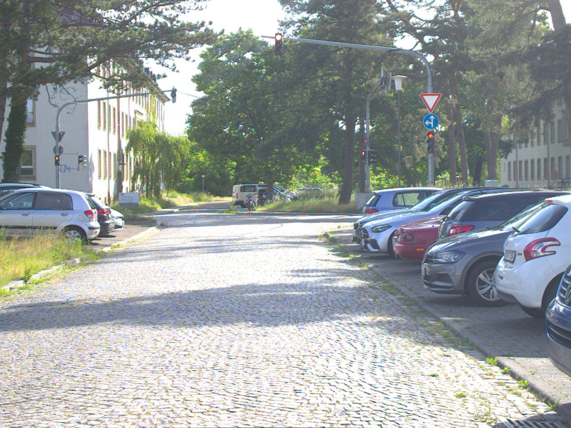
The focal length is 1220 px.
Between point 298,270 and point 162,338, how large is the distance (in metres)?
10.1

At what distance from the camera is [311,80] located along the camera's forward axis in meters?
72.4

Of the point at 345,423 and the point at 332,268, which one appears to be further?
the point at 332,268

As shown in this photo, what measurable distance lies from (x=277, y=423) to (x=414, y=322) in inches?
258

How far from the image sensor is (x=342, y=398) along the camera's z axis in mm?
8890

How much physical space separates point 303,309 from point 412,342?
3096 mm

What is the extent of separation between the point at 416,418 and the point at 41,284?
40.3 ft

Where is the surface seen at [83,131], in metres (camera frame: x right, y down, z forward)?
(-13.11, -5.31, 79.20)

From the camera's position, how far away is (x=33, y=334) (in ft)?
42.2

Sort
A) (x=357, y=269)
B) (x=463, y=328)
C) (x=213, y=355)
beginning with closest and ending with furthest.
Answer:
1. (x=213, y=355)
2. (x=463, y=328)
3. (x=357, y=269)

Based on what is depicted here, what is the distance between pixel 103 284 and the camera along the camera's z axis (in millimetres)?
19451

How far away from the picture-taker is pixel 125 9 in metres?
52.4

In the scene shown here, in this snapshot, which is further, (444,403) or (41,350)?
(41,350)

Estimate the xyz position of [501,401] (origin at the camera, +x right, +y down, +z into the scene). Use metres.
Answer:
(1.63, 1.41, 9.27)

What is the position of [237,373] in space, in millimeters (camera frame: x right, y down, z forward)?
(-391, 1299, 10023)

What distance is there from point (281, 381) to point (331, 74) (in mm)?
66361

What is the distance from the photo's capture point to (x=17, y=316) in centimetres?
1472

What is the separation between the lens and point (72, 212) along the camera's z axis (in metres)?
30.4

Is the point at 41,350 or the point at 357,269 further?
the point at 357,269

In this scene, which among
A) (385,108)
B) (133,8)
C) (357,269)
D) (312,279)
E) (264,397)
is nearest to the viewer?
(264,397)

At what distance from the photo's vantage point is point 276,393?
9.05m

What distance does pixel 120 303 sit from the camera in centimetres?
1618

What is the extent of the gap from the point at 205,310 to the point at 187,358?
13.5 ft
